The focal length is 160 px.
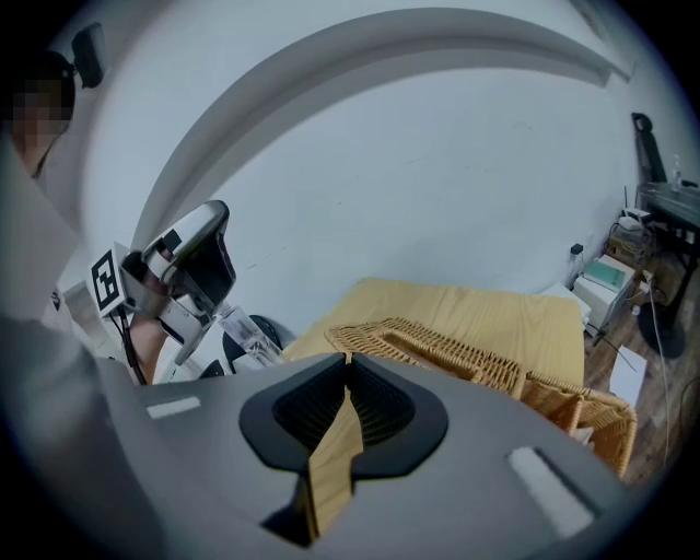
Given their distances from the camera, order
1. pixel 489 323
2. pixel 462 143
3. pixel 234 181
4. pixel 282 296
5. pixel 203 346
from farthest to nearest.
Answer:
pixel 203 346 > pixel 282 296 > pixel 234 181 > pixel 462 143 > pixel 489 323

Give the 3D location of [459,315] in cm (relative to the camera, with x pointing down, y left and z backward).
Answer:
(8.2, -22.6, -30.2)

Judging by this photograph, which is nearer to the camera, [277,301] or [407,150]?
[407,150]

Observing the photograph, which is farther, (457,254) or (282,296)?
(282,296)

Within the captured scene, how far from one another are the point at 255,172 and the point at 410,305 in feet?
2.184

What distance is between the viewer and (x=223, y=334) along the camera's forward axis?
78.3 centimetres

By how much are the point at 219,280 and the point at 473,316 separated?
17.11 inches

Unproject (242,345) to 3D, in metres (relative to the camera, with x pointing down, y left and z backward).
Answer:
(0.161, 0.253, -0.328)

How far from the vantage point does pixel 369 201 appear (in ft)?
1.680

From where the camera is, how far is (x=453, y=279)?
60.2 cm

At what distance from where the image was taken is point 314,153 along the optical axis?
0.455 meters

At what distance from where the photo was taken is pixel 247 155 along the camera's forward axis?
0.456 m

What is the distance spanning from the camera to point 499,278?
583 millimetres

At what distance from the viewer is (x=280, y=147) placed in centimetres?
44.5

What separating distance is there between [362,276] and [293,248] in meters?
0.281

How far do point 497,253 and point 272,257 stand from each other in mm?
907

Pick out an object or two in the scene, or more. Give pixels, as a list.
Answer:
- lid (438, 347)

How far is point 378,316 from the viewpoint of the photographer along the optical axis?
1.366ft
